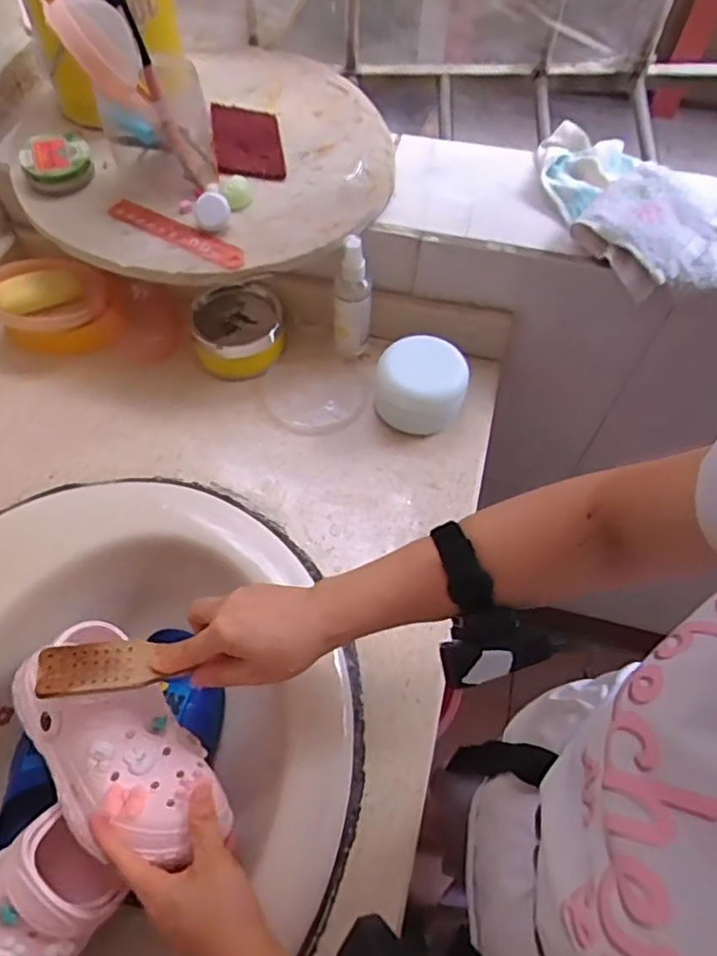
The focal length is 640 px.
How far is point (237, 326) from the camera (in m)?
0.676
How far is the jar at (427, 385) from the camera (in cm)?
65.5
